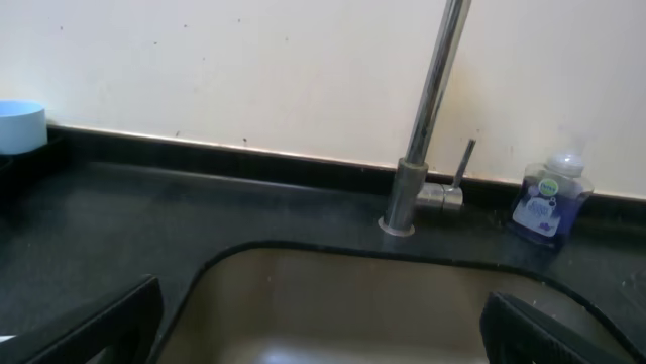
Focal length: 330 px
Which way should the camera pan to bring the soap bottle at column 555, row 193 to the centre of the view, left or right?
Answer: right
If the soap bottle at column 555, row 193 were in the middle of the frame, which direction, right or left, would the camera turn to put the faucet there instead?
Answer: left
Which side of the blue cup needs a block so the faucet can't slide sideways into it, right or left, from the camera's view?
Answer: right
Assuming x increases rightward, does the blue cup have a larger x-coordinate than the image's centre pixel?
Answer: no
